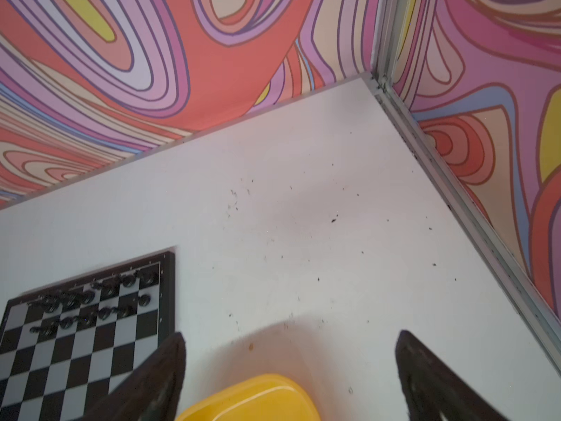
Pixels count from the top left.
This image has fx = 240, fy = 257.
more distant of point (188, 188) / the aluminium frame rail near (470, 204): Point (188, 188).
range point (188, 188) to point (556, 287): 54 centimetres.
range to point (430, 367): 7 centimetres.
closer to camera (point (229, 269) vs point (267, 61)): Point (229, 269).
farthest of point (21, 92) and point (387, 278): Point (21, 92).
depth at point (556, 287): 27 centimetres.
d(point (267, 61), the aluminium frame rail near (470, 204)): 41 centimetres.
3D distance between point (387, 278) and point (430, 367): 25 centimetres.
